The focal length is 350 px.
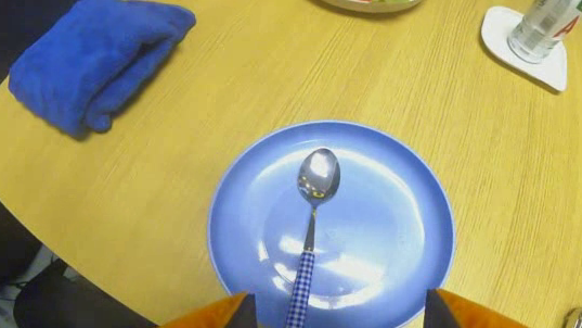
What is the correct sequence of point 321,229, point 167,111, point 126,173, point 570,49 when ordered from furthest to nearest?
point 570,49, point 167,111, point 126,173, point 321,229

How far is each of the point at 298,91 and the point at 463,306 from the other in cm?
29.8

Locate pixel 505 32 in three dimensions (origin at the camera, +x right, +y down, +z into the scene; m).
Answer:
(0.304, -0.223, 0.414)

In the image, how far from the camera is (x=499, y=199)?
12.28 inches

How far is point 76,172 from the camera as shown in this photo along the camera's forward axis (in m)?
0.330

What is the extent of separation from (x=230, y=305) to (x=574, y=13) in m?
0.469

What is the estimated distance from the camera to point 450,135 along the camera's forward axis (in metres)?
0.345

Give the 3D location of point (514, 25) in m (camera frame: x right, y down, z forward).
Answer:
(0.328, -0.243, 0.420)

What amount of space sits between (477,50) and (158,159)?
415 mm

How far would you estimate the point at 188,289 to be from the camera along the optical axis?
0.920 feet

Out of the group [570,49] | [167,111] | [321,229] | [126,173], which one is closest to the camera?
[321,229]

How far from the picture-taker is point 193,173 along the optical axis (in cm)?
32.9

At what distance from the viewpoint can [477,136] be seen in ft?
1.128

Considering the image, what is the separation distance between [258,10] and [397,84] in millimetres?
218

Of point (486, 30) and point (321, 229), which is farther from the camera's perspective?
point (486, 30)

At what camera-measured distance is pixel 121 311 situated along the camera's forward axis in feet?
1.766

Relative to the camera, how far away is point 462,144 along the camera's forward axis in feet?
1.114

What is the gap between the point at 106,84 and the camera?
32.8cm

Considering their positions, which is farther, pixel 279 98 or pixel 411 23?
pixel 411 23

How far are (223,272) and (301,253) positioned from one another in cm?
6.6

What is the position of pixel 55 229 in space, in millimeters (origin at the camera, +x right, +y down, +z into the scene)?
(-246, 76, 302)

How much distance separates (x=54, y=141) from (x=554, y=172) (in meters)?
0.575

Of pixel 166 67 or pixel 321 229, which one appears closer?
pixel 321 229
